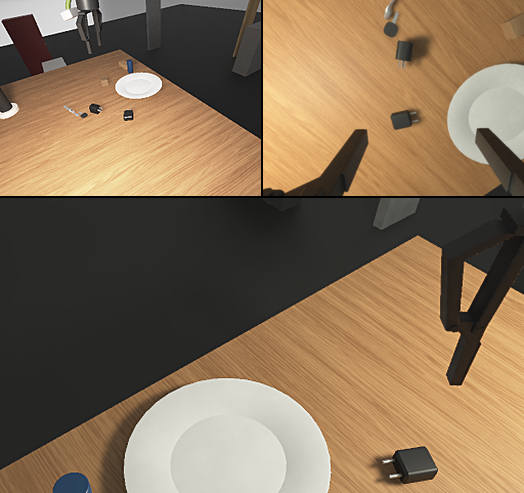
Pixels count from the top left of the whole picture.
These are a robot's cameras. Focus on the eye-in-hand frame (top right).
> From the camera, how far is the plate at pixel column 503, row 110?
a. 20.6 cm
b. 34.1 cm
b
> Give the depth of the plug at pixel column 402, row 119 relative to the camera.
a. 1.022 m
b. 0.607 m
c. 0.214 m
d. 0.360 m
d
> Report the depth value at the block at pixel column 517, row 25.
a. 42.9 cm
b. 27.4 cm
b
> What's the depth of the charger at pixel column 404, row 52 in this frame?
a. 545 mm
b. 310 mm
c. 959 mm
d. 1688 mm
b
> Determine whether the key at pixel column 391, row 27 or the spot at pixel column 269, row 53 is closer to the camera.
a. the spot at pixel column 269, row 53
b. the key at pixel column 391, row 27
b
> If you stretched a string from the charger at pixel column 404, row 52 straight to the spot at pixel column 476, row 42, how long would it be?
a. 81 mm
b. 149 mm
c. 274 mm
b
